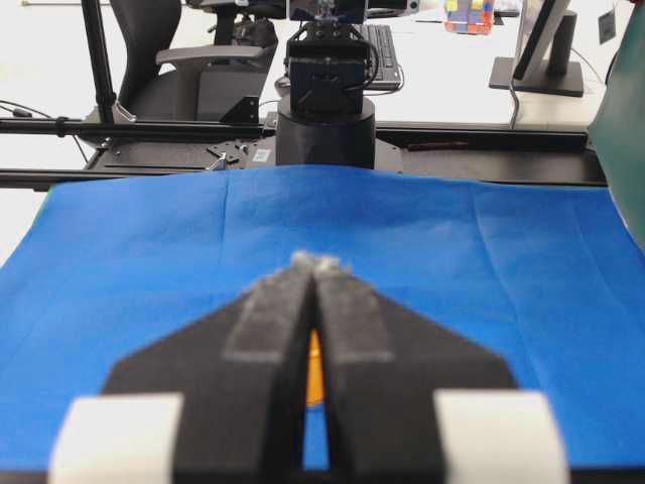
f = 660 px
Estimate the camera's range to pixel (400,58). 139.1 centimetres
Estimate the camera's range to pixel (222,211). 74.7 centimetres
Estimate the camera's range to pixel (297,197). 74.6 centimetres
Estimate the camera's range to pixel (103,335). 58.8 centimetres
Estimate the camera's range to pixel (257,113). 100.3 centimetres
